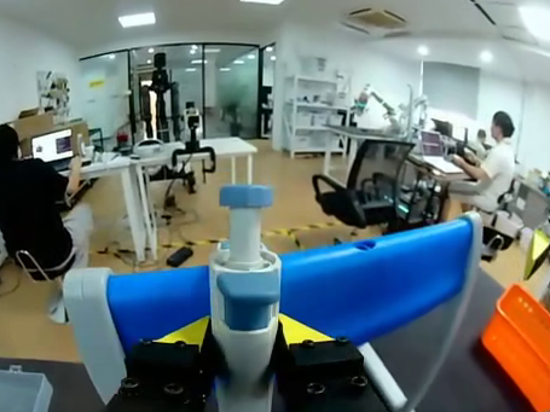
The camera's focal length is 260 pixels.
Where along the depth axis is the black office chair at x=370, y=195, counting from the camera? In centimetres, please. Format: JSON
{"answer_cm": 139.5}

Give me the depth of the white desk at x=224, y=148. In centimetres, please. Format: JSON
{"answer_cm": 167.1}

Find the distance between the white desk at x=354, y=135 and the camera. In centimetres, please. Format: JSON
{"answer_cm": 250.1}

